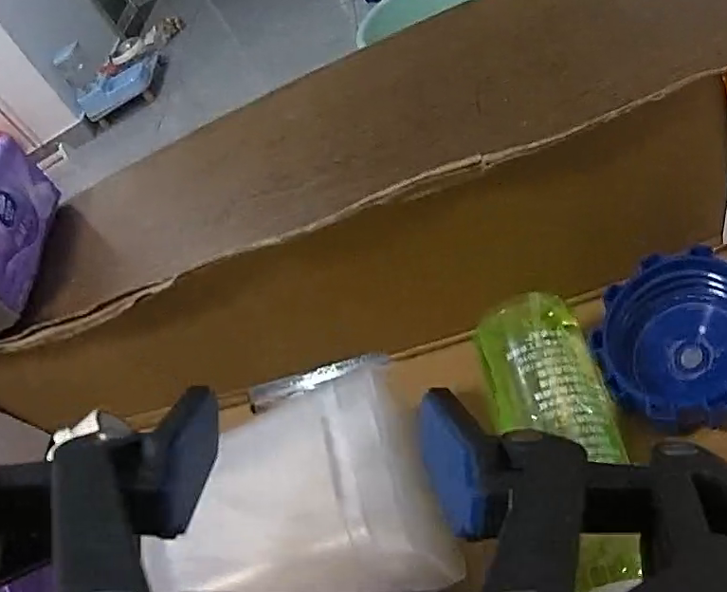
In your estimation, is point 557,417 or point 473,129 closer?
point 557,417

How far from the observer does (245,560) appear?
0.179 metres

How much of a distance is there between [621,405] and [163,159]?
35.4cm

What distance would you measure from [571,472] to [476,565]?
10.9 cm

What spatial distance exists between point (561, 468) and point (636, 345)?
0.353 feet

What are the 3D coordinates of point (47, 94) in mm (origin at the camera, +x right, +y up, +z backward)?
(-1248, 786, -2519)

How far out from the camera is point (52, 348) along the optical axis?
0.248 meters

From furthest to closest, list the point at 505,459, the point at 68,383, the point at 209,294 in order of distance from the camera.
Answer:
the point at 68,383 → the point at 209,294 → the point at 505,459

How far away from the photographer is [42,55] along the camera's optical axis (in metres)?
2.511

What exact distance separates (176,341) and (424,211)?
3.91 inches

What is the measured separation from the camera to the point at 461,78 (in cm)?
34.8

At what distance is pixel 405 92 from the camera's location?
14.34 inches

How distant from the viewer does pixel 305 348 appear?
0.779ft

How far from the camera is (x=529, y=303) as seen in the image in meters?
0.197

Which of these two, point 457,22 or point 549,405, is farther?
point 457,22

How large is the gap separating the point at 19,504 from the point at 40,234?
1.313ft

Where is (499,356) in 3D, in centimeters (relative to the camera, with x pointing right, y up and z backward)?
(3.7, -1.7, -19.0)

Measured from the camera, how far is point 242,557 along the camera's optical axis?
0.180m

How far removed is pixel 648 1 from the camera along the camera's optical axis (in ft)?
1.045

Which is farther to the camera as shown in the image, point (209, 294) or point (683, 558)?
point (209, 294)

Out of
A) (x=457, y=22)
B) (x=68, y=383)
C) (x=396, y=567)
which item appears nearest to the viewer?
(x=396, y=567)

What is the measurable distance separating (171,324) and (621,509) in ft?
0.582

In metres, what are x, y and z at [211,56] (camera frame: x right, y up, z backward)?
(-0.627, 0.993, -2.776)
